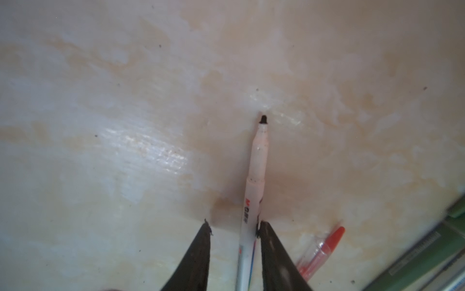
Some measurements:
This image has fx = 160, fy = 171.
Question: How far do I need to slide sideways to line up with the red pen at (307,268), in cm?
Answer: Right by 5.5 cm.

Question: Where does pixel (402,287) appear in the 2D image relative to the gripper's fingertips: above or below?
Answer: Below.

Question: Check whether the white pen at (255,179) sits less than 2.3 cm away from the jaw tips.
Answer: No.

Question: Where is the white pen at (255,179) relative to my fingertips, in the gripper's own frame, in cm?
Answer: Right by 1.2 cm, then up by 3.0 cm, then forward by 0.6 cm.

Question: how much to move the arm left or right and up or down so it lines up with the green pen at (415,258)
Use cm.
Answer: Right by 12.9 cm, then down by 3.5 cm.

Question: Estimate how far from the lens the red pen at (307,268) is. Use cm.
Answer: 11.9 cm.

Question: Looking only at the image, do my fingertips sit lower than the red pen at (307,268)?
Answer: No.

